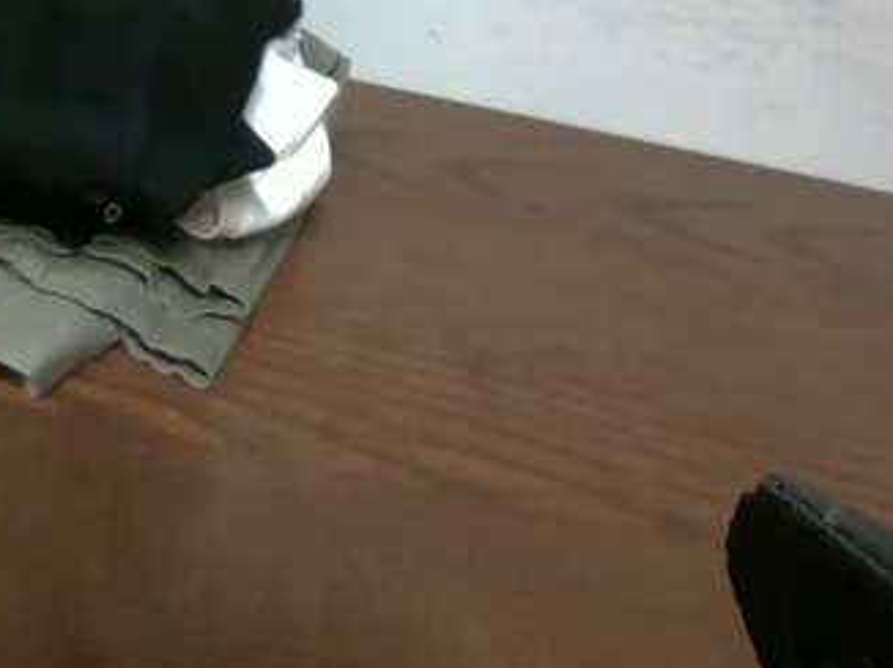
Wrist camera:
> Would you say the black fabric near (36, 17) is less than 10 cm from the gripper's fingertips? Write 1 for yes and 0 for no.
0
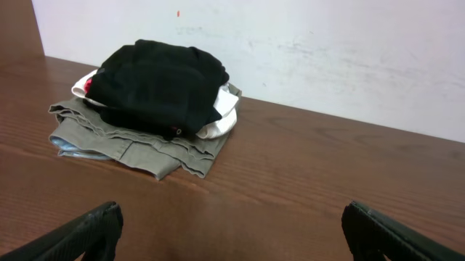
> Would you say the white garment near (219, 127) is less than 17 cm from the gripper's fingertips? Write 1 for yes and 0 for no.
0
